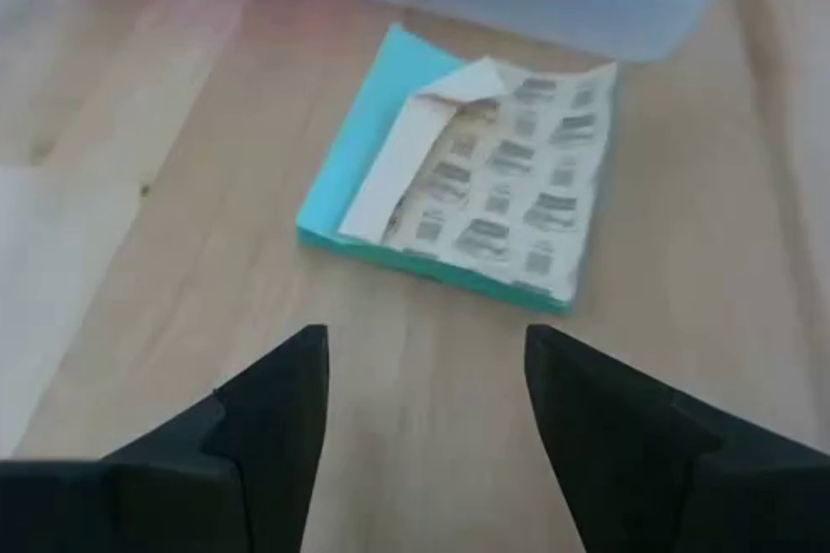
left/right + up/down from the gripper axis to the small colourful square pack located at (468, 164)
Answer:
right: 15 millimeters / up: 27 millimeters
